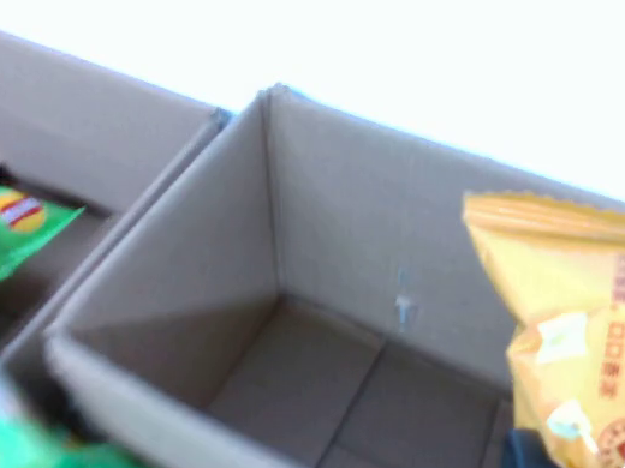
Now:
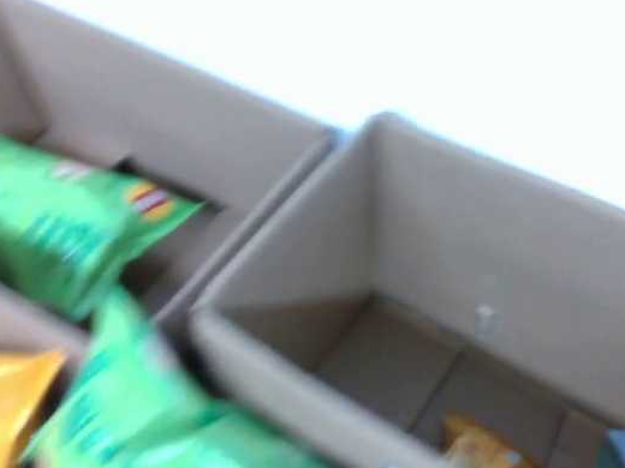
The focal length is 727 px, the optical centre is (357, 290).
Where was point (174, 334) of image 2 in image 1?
[35, 366]
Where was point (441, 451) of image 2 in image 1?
[367, 463]
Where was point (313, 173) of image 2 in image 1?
[189, 162]
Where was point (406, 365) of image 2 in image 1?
[323, 369]
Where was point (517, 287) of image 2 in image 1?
[434, 274]
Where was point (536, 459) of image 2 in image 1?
[471, 460]
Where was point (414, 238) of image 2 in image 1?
[317, 228]
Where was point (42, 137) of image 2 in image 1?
out of view
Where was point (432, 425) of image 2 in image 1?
[355, 434]
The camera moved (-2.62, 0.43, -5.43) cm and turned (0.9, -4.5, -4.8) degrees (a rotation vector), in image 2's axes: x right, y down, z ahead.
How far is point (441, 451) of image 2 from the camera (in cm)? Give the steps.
Same point in image 1: (367, 463)
Lens distortion: small
With the camera's turn undone = (367, 463) rotated by (-0.9, 4.5, 4.8) degrees = (409, 478)
Shift in x = 409 − 441 = -32 px
Pixels from centre = 409 − 357 = 52 px
Depth = (focal length × move right − pixels from centre × move ahead) / shift = (727 × (-2.62) − 52 × (-5.43)) / (-32) = (-1904.74 − (-282.36)) / (-32) = -1622.38 / (-32) = 50.7 cm
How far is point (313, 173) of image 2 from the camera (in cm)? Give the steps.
Same point in image 1: (189, 162)
Lens distortion: small
With the camera's turn undone = (189, 162) rotated by (-0.9, 4.5, 4.8) degrees = (259, 164)
Shift in x = 259 − 313 = -54 px
Pixels from centre = 259 − 357 = -98 px
Depth = (focal length × move right − pixels from centre × move ahead) / shift = (727 × (-2.62) − (-98) × (-5.43)) / (-54) = (-1904.74 − 532.14) / (-54) = -2436.88 / (-54) = 45.1 cm
